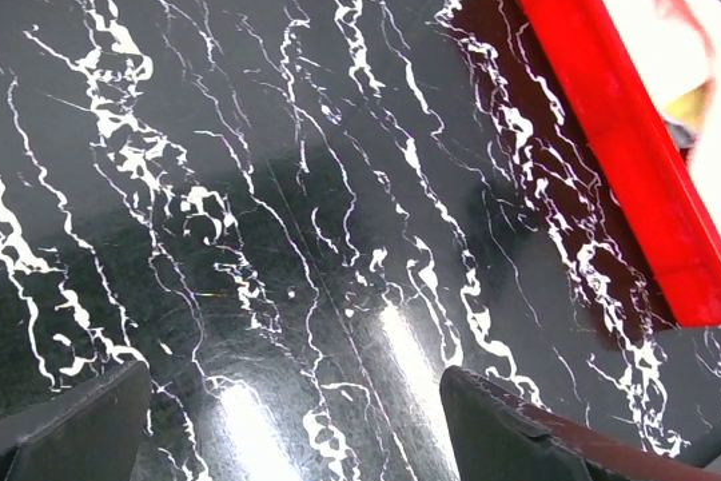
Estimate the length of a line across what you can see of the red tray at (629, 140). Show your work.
Actual size ~ 6.8 cm
Edge pixels: (601, 165), (667, 132)
Size in pixels = sqrt((667 - 601)**2 + (165 - 132)**2) = 74 px
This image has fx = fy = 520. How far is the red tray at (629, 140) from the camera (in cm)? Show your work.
Distance from the camera = focal length * actual size / size in pixels = 520 * 6.8 / 74 = 47.8 cm
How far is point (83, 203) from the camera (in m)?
0.37
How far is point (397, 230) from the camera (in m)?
0.44
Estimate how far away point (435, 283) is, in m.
0.44
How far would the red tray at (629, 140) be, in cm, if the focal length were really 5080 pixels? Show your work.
Distance from the camera = focal length * actual size / size in pixels = 5080 * 6.8 / 74 = 466.8 cm
